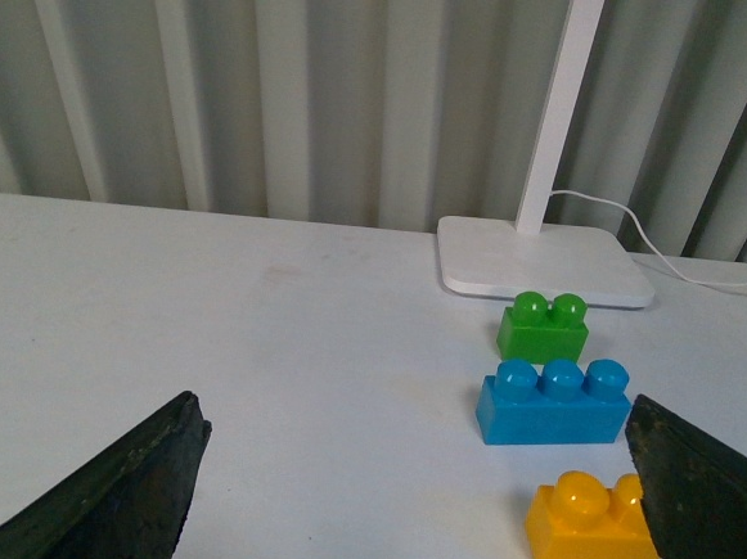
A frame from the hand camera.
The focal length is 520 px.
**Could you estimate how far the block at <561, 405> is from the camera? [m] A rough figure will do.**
0.33 m

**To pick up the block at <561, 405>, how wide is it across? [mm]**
56 mm

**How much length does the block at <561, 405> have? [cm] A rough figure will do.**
10 cm

